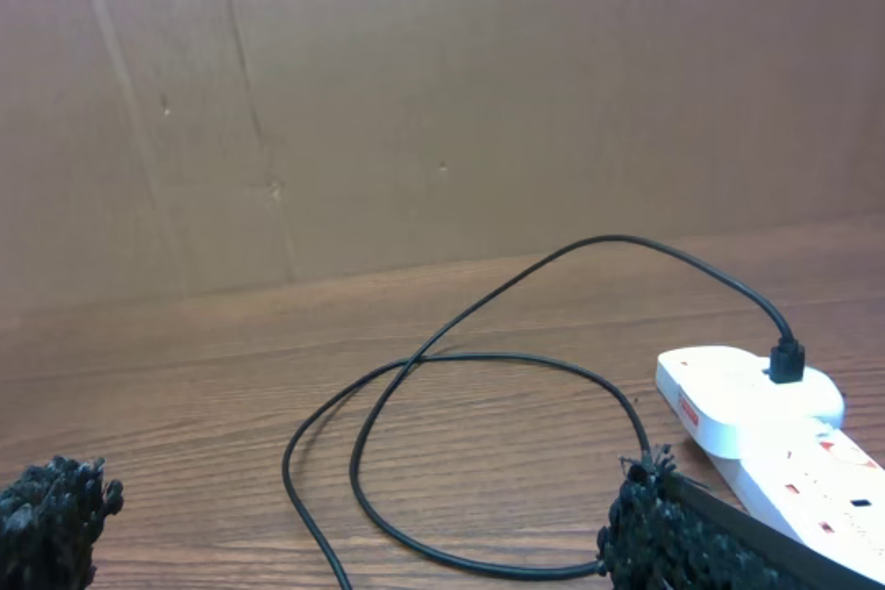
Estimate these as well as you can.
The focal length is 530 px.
Cutting the print down the middle and keeping only the right piece, would you still have most of the power strip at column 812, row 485?
yes
Trimming the image upward from its lower edge, which of the connector or the power strip is the last to be trimmed off?
the connector
If only the left half of the picture were kept, would the power strip be cropped out?
yes
Would a line sliding down from the top of the photo reach the connector before the power strip?
yes
